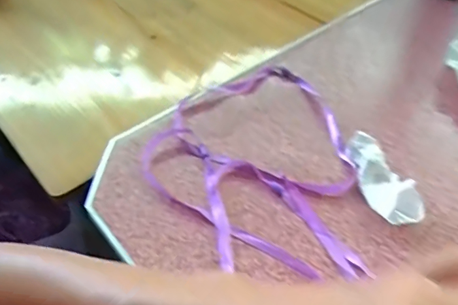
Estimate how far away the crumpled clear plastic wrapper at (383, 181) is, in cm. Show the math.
Edges: (347, 143), (421, 222)
Physical size ≈ 10.5 cm
Size in pixels = √((421 - 347)² + (222 - 143)²) = 108 px
Focal length ≈ 450 px
Depth = focal length · physical size / size in pixels = 450 · 10.5 / 108 = 43.8 cm
